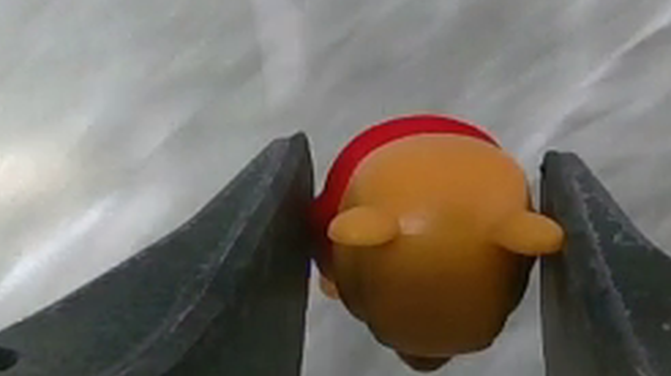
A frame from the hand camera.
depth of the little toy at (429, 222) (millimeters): 129
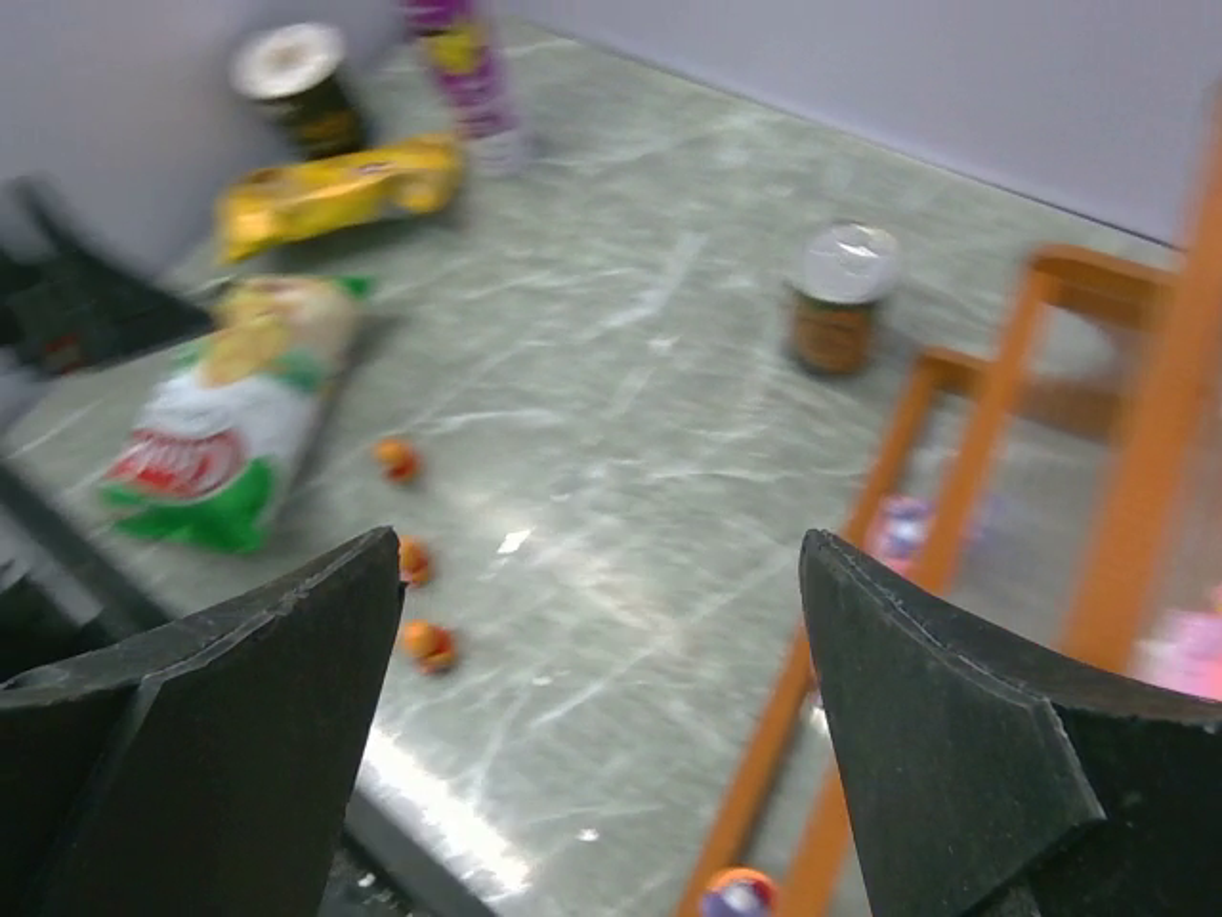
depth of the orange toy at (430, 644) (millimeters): 535
